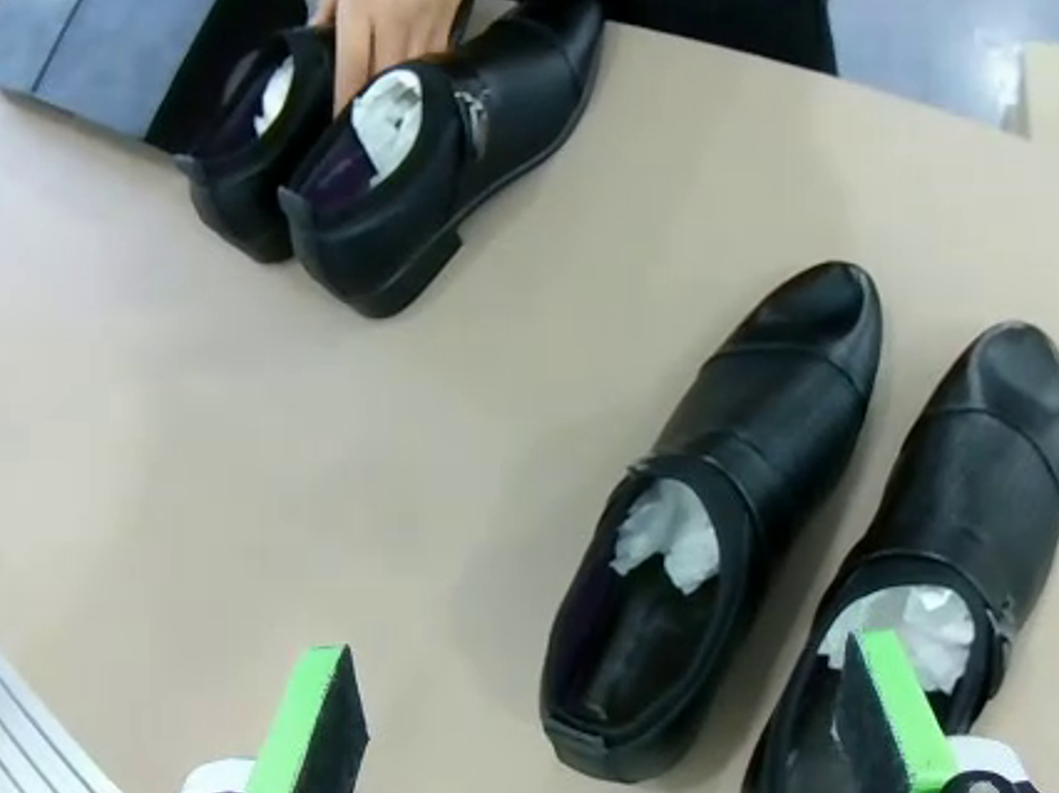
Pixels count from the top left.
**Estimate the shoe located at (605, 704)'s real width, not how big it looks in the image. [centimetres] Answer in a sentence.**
That'd be about 7.1 centimeters.

